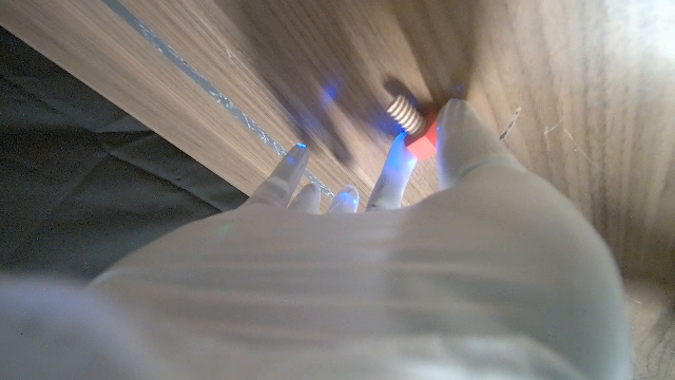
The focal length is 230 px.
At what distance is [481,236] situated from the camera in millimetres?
60

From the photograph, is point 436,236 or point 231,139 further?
point 231,139

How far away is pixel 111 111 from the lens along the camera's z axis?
1.151 ft

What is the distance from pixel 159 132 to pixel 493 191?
46.2 cm

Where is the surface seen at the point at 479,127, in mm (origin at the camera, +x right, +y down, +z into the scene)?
(56, -27, 96)

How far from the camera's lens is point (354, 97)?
152 millimetres

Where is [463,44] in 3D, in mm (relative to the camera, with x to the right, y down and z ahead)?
(53, -62, 103)

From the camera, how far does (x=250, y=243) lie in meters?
0.069

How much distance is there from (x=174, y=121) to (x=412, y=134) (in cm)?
32.3

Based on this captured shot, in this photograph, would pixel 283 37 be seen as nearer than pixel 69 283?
Yes

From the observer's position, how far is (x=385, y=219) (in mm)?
70

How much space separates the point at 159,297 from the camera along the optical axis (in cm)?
6.0

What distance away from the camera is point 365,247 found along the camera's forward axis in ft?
0.211

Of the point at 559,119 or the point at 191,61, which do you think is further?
the point at 191,61

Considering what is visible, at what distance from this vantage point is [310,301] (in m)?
0.058

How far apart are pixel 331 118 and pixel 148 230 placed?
0.385 meters

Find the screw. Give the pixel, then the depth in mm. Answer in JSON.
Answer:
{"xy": [411, 122], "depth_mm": 131}

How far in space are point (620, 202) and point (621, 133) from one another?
0.178 ft
